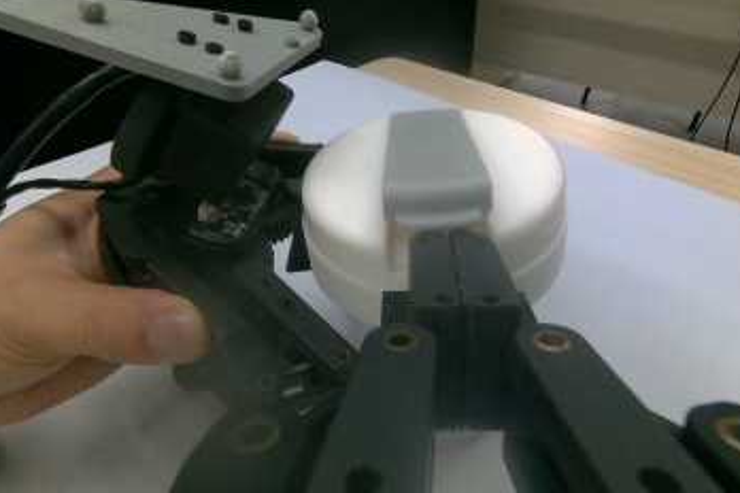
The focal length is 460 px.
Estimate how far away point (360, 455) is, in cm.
4.9
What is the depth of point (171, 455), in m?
0.194
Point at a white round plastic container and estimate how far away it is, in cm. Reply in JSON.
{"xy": [358, 243], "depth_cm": 9.9}
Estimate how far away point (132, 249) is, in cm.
12.7
